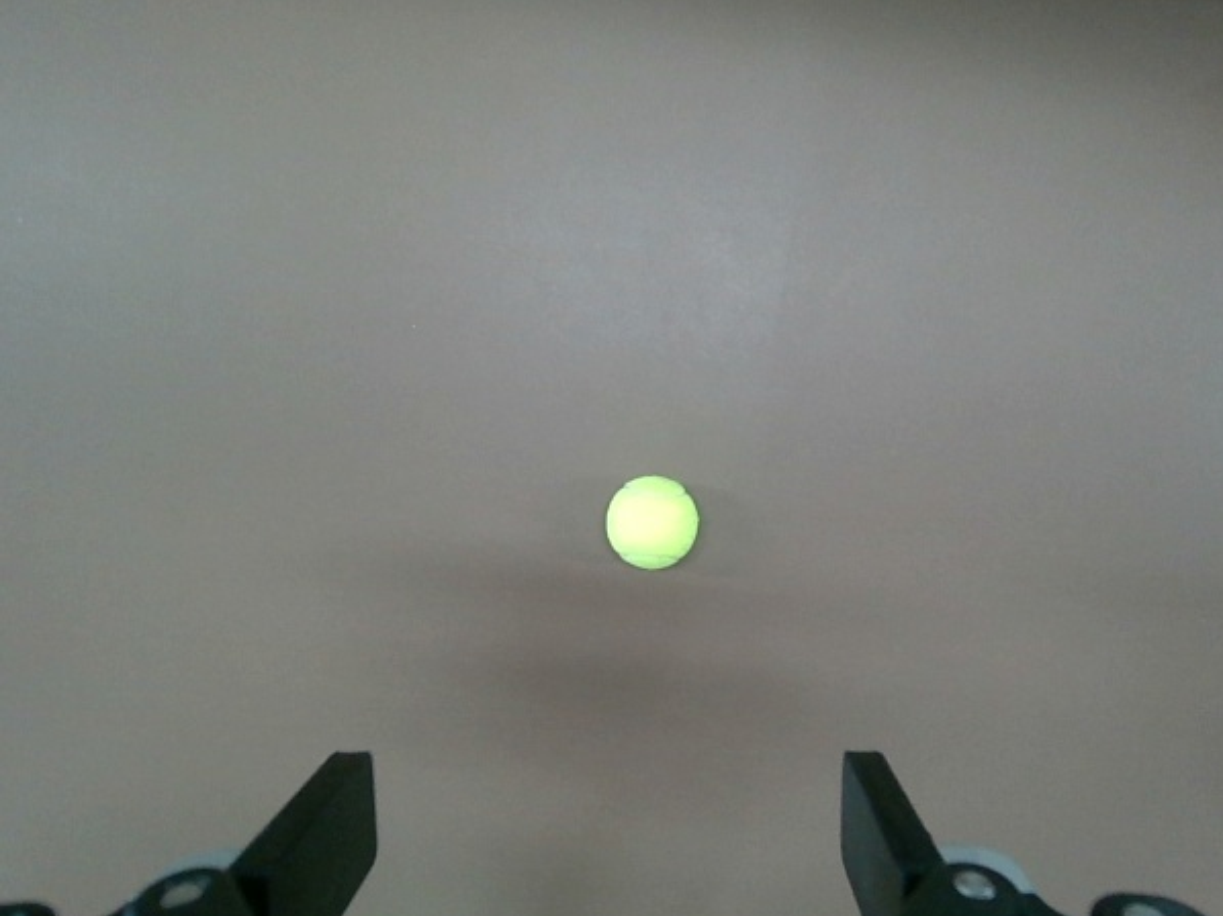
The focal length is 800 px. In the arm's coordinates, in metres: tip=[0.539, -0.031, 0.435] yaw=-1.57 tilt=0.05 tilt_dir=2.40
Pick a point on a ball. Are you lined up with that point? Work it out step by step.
Ball: at (651, 524)
Where the gripper would land: (664, 483)
Error right in the picture ≈ -0.009 m
Error up in the picture ≈ -0.026 m
Picture right, in the arm's axes = (cos(yaw), sin(yaw)) = (cos(-1.57), sin(-1.57)) = (0.001, -1.000)
Picture up, in the arm's axes = (-sin(yaw), cos(yaw)) = (1.000, 0.001)
Move = error right * picture right + error up * picture up = -0.009 * (0.001, -1.000) + (-0.026) * (1.000, 0.001) = (-0.026, 0.009) m
Target = tip + move = (0.539, -0.031) + (-0.026, 0.009) = (0.513, -0.022) m
Distance to move = sqrt((-0.026)^2 + 0.009^2) = 0.028 m
Lined up (within 0.02 m)? 0.028 >= 0.02, so no
